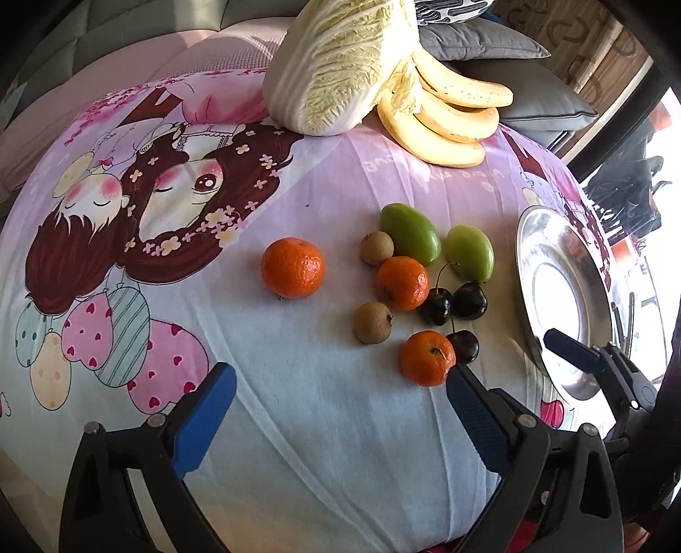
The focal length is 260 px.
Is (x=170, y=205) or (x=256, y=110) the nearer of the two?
(x=170, y=205)

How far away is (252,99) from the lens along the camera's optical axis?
0.799 feet

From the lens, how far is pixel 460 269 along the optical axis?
193mm

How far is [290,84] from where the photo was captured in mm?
161

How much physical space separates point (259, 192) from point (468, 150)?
241 mm

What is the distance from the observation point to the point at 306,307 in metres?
0.170

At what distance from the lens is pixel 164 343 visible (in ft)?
0.461

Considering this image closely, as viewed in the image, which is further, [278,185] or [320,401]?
[278,185]

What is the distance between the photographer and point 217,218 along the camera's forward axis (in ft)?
0.589

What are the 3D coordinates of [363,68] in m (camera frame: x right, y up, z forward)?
(0.018, 0.169, 0.142)

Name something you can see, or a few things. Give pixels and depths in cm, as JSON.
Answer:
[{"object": "lone mandarin", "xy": [292, 267], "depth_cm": 14.7}]

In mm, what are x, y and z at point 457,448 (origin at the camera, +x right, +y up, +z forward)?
(86, -113, 151)

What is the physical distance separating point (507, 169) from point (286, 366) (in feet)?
1.243

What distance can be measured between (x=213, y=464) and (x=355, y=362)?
0.115 metres

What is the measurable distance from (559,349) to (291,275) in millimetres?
207

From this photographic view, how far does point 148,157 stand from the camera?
0.179 meters

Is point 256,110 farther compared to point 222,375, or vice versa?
point 256,110

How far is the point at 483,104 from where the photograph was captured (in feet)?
0.683
